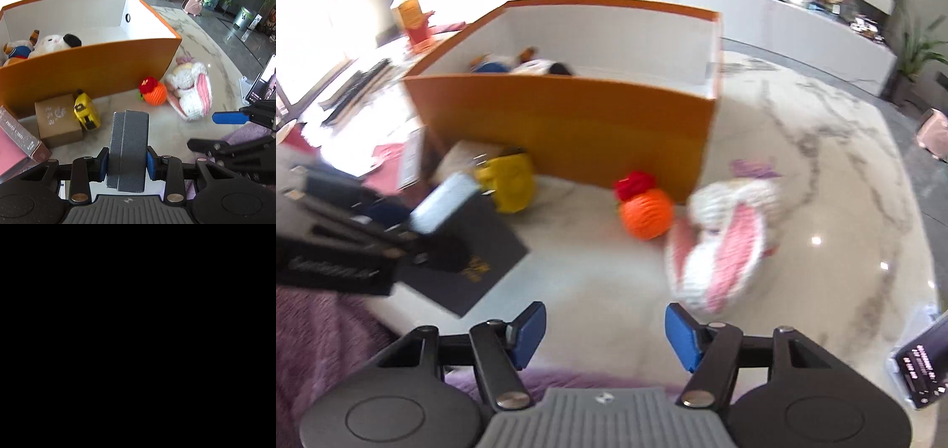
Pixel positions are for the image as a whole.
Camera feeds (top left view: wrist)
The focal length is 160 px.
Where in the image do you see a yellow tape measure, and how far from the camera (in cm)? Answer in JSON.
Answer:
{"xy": [86, 110], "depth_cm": 19.9}

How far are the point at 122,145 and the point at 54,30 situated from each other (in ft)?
1.13

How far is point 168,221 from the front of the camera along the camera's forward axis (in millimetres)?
48

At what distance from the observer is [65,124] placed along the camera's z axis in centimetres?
19.5

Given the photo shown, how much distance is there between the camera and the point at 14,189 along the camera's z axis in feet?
0.17

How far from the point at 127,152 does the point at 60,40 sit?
21.7 cm

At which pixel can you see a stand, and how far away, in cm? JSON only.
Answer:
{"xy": [244, 89], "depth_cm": 40.5}

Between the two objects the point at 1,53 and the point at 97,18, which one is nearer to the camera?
the point at 1,53

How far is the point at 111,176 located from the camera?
124 millimetres

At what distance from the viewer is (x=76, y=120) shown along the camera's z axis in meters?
0.20

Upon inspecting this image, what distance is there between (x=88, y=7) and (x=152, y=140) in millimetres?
322

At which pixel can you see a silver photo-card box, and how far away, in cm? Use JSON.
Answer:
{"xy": [21, 134], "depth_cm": 15.8}

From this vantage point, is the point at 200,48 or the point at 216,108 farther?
the point at 200,48

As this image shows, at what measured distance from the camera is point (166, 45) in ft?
0.76

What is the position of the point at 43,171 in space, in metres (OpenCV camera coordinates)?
(-0.054, 0.035, 0.078)

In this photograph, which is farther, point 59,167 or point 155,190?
point 155,190

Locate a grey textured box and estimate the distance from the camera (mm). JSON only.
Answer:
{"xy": [127, 146], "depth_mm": 132}

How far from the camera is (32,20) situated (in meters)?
0.26

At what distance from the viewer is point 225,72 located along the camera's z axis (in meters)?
0.43

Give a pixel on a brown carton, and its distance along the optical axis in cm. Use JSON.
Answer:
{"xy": [58, 118], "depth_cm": 19.4}

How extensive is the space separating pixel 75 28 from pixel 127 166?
1.180ft

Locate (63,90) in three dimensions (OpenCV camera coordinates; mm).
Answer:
(-106, -32, 215)

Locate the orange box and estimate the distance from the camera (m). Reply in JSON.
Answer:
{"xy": [84, 70], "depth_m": 0.203}
